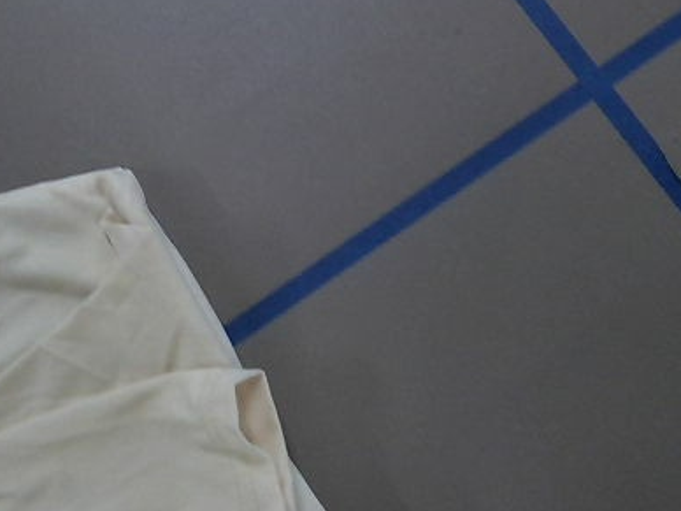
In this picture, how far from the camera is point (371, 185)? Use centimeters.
About 35 centimeters.
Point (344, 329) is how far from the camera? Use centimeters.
Somewhere near 35 centimeters.
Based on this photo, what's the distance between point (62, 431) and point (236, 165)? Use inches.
About 5 inches.
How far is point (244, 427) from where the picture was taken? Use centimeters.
That's 33 centimeters.
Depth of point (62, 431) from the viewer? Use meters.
Somewhere near 0.33 meters.
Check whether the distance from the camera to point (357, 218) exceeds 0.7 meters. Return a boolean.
False
